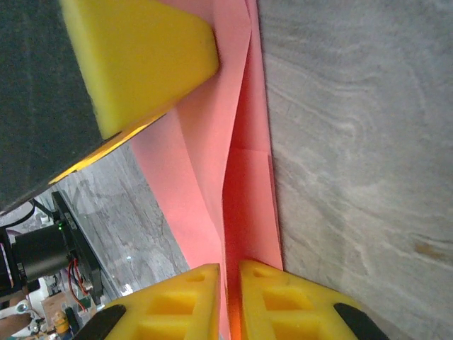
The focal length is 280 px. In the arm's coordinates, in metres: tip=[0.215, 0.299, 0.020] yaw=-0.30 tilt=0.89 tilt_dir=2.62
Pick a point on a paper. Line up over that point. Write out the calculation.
Paper: at (211, 142)
Where the gripper would land: (230, 275)
Gap right in the picture ≈ -0.010 m
Gap up in the picture ≈ 0.044 m
Picture right, in the arm's axes = (cos(yaw), sin(yaw)) = (cos(-0.30), sin(-0.30)) = (0.955, -0.296)
Picture up, in the arm's axes = (-sin(yaw), cos(yaw)) = (0.296, 0.955)
Move = gap right × picture right + gap up × picture up = -0.010 × (0.955, -0.296) + 0.044 × (0.296, 0.955) = (0.003, 0.045) m
Target = tip + move = (0.215, 0.299) + (0.003, 0.045) = (0.218, 0.344) m
Length of the move = √(0.003² + 0.045²) = 0.045 m
Lined up to begin with (within 0.02 m)? 0.045 ≥ 0.02, so no
